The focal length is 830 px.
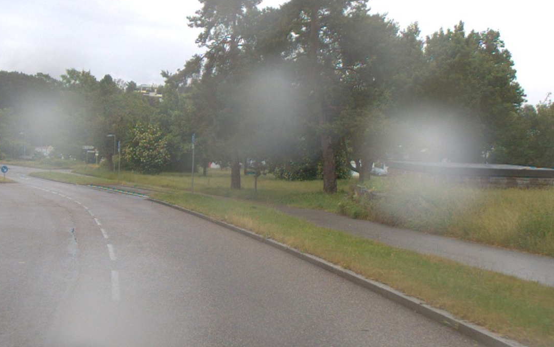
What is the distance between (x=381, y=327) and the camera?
8.47m

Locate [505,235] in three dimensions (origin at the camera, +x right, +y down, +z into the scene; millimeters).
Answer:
(4672, 1203, 17563)

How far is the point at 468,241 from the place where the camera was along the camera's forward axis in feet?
59.7

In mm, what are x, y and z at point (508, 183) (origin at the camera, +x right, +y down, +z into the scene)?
(6944, 296, 25840)

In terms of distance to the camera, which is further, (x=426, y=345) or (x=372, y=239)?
(x=372, y=239)

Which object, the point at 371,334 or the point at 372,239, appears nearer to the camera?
the point at 371,334

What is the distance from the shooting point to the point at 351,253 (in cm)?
1344

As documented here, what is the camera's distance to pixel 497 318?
8315mm

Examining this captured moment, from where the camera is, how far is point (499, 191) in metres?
22.7

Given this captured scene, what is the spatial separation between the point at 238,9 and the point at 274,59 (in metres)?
12.8

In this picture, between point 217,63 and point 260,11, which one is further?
point 217,63

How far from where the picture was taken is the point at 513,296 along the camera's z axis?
31.8 ft

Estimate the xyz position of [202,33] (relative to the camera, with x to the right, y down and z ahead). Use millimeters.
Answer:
(-4575, -8169, 50668)

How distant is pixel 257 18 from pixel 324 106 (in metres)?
8.22

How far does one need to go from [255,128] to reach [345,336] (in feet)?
96.8

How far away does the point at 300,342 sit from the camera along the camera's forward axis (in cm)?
773

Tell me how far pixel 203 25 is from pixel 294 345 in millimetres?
43493

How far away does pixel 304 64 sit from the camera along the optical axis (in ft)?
119

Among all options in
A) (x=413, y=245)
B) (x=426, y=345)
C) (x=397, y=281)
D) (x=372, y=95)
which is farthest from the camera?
(x=372, y=95)

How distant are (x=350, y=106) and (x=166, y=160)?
4031cm

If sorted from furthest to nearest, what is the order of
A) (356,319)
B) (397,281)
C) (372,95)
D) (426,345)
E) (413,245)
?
1. (372,95)
2. (413,245)
3. (397,281)
4. (356,319)
5. (426,345)

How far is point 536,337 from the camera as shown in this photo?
7.41 meters

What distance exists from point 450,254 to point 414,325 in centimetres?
636
